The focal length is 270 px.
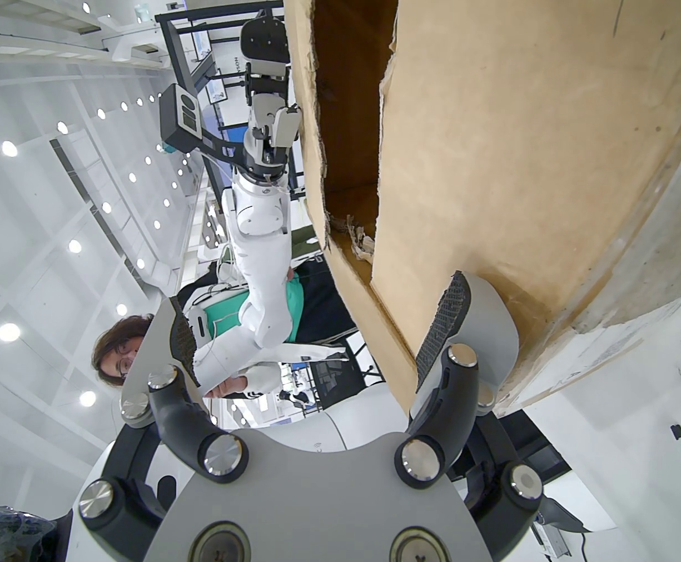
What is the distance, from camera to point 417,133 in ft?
0.382

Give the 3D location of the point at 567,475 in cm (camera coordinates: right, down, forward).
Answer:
(53.4, 45.7, 59.0)

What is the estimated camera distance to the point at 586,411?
224 millimetres

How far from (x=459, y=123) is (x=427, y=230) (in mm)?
49

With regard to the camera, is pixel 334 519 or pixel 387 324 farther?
pixel 387 324

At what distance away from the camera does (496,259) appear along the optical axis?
0.327 feet

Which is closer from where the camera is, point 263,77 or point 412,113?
point 412,113

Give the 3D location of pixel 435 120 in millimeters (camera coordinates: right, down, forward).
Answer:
(40, -68, 110)

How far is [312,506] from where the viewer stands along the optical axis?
0.193ft

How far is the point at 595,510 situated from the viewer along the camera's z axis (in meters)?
0.540

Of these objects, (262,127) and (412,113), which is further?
(262,127)

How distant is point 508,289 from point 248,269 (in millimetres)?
463

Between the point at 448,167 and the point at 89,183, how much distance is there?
5809 mm

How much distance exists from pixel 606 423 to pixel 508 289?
223 mm

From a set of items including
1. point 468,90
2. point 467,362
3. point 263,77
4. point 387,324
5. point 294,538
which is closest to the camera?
point 294,538

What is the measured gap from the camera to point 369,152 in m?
0.335

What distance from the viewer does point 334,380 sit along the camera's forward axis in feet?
7.052

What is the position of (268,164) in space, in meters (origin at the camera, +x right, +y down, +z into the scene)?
(-0.090, -0.140, 0.316)

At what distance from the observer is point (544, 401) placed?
26.8cm

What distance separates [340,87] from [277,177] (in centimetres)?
13.9

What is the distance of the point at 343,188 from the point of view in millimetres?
355

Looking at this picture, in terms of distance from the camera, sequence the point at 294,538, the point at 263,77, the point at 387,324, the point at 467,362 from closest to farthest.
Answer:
the point at 294,538 → the point at 467,362 → the point at 387,324 → the point at 263,77

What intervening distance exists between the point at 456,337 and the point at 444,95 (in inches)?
4.16
